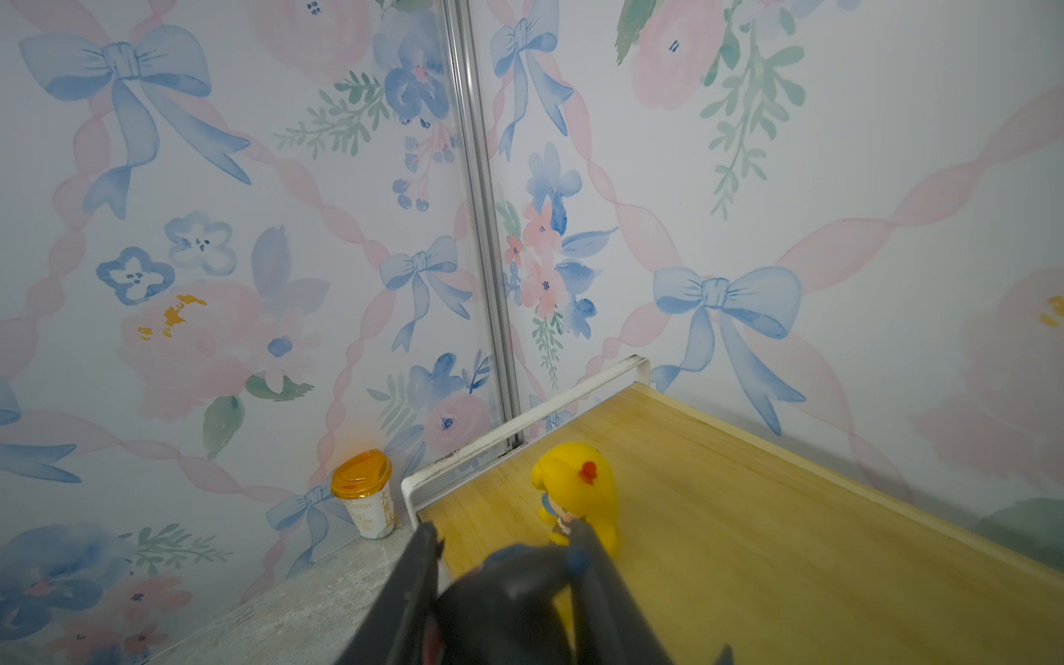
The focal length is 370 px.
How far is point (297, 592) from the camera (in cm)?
55.1
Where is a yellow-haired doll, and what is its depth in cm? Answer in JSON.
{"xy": [571, 472], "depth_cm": 15.7}
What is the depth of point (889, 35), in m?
0.24
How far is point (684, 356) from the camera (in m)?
0.42
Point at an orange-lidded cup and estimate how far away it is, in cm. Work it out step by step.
Location: (360, 476)
Endpoints: (349, 460), (395, 525)
Apparent size = √((395 - 349)² + (525 - 460)²) = 80 px
Physical size ≈ 12.8 cm
Distance from the camera = focal length · physical size / apparent size = 370 · 12.8 / 80 = 59.2 cm
